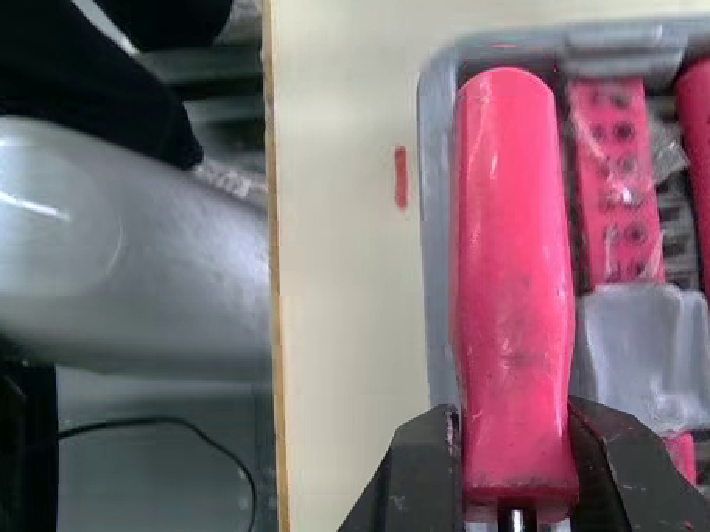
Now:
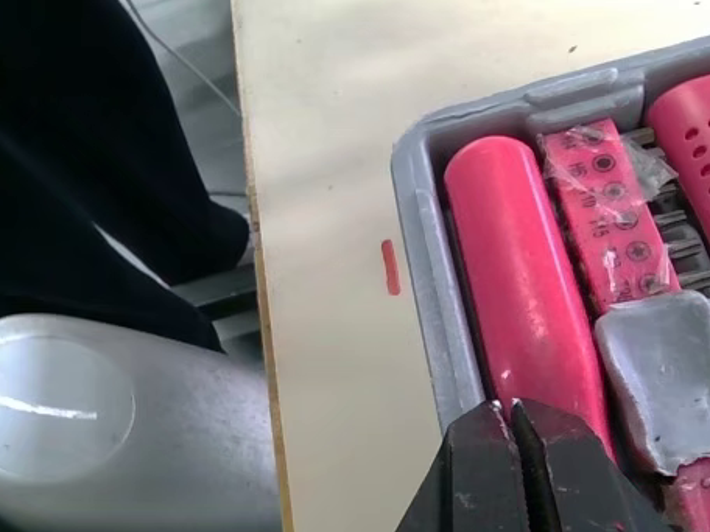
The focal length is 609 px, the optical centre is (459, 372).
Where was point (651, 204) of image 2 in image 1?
[658, 187]
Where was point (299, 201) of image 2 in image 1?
[316, 81]
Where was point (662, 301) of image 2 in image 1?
[644, 288]
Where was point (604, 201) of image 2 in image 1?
[617, 174]
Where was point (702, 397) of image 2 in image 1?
[654, 381]
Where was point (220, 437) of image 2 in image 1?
[203, 274]
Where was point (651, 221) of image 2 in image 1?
[654, 206]
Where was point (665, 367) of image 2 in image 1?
[629, 348]
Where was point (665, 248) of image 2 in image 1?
[661, 235]
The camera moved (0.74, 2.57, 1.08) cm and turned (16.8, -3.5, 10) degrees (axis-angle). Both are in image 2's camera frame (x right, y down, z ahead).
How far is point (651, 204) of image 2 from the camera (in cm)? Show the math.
Match in image 1: (658, 187)
Lens distortion: small
With the camera's turn undone = (658, 187) rotated by (-16.8, 3.5, -10) degrees = (670, 335)
Shift in y = 335 − 204 = 131 px
Pixels from centre = 335 − 372 = -37 px
Depth = (focal length × move down − pixels from centre × move ahead) ÷ shift = (609 × 2.57 − (-37) × 1.08) ÷ 131 = (1565.13 − (-39.96)) ÷ 131 = 1605.09 ÷ 131 = 12.3 cm
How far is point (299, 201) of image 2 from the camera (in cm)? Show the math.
Match in image 1: (316, 81)
Lens distortion: small
With the camera's turn undone = (316, 81) rotated by (-16.8, 3.5, -10) degrees = (336, 302)
Shift in y = 302 − 201 = 101 px
Pixels from centre = 302 − 372 = -70 px
Depth = (focal length × move down − pixels from centre × move ahead) ÷ shift = (609 × 2.57 − (-70) × 1.08) ÷ 101 = (1565.13 − (-75.6)) ÷ 101 = 1640.73 ÷ 101 = 16.2 cm
